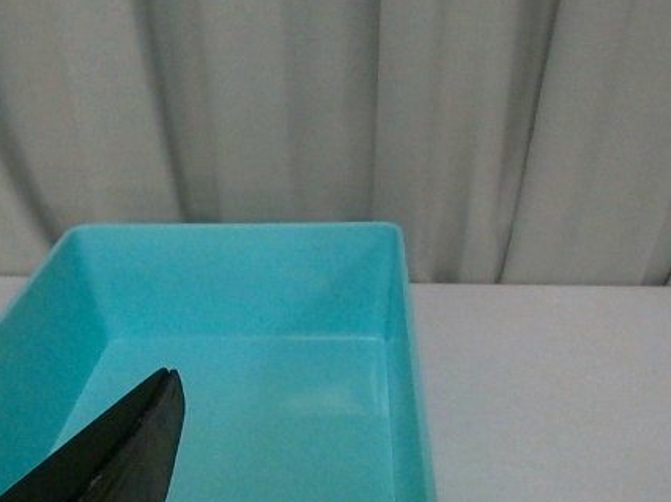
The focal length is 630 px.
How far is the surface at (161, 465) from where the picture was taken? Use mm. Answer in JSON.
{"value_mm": 93}

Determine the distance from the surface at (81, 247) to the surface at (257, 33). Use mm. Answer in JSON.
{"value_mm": 201}

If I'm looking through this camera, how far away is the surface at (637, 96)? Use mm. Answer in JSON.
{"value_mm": 445}

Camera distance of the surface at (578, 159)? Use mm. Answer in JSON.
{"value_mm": 478}

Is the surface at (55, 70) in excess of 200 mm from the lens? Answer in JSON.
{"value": true}

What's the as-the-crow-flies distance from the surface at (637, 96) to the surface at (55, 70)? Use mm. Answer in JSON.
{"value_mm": 429}

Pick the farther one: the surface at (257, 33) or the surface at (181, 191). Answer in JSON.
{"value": "surface at (181, 191)"}

